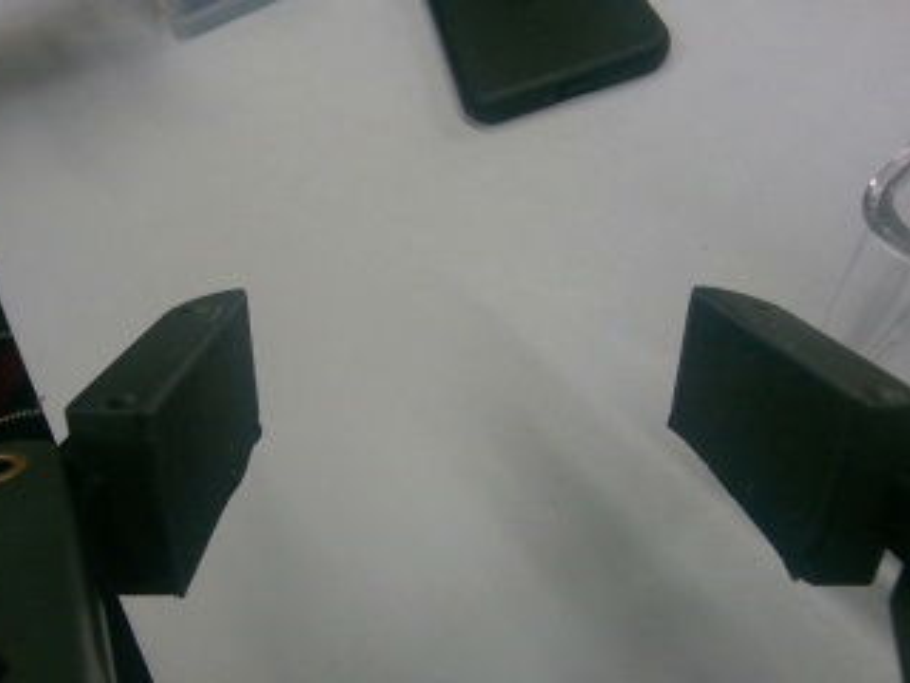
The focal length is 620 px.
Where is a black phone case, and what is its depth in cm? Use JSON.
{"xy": [553, 49], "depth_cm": 22.9}
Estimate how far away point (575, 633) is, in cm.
13.5
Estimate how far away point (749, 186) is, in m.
0.184
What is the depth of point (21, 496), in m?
0.065
